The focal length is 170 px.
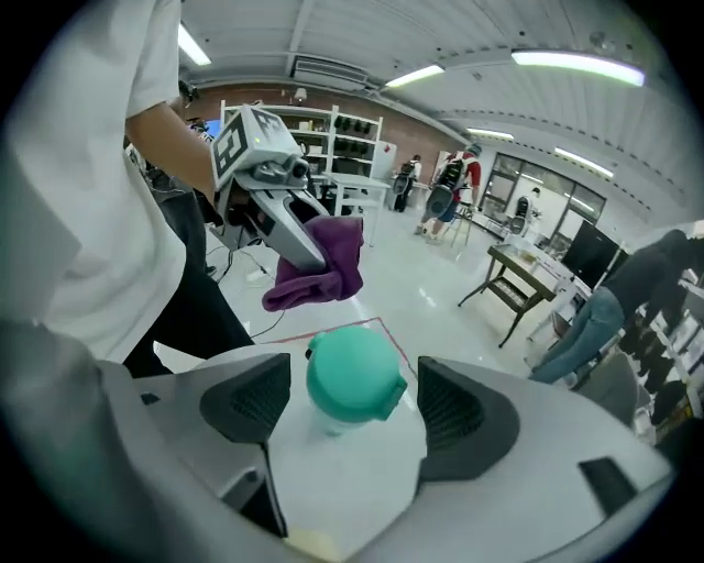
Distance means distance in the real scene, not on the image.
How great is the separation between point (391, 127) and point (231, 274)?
4.780 meters

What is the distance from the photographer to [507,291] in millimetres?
1222

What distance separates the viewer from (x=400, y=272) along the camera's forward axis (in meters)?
1.809

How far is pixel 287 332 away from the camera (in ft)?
3.505

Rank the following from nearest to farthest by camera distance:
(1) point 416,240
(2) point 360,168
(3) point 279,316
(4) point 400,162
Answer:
(3) point 279,316, (1) point 416,240, (2) point 360,168, (4) point 400,162

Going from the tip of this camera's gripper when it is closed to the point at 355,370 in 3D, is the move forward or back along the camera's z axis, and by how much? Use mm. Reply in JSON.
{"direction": "back", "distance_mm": 26}

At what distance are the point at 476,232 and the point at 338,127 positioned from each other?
13.978 feet

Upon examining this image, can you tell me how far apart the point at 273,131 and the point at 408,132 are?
531.7cm

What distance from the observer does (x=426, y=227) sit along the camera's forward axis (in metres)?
2.809

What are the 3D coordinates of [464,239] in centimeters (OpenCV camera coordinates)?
(240.0, -77.1, 318.4)

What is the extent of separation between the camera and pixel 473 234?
365.9cm

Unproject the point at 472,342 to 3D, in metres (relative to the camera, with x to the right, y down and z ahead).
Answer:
(0.973, 0.555, 1.145)

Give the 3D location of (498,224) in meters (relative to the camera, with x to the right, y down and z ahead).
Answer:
(4.456, -1.534, 4.062)

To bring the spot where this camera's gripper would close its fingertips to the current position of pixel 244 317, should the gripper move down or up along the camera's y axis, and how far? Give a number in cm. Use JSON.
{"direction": "down", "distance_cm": 26.8}

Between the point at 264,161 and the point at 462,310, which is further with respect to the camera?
the point at 462,310

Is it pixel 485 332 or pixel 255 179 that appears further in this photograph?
pixel 485 332

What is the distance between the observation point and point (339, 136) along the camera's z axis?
271.5cm

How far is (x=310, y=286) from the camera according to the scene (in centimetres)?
15.4

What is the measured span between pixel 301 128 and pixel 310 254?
381.4 cm

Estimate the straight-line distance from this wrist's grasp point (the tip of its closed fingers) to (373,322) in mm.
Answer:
1166

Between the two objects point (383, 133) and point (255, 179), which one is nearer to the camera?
point (255, 179)

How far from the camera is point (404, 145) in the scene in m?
3.794

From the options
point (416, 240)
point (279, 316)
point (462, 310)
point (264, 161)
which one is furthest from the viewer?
point (416, 240)

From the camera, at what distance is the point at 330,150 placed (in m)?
2.823

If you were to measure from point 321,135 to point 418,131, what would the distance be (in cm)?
292.9

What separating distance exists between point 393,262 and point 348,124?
2.928 m

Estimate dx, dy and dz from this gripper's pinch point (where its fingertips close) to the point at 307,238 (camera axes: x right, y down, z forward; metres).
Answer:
(-0.036, -0.087, 0.045)
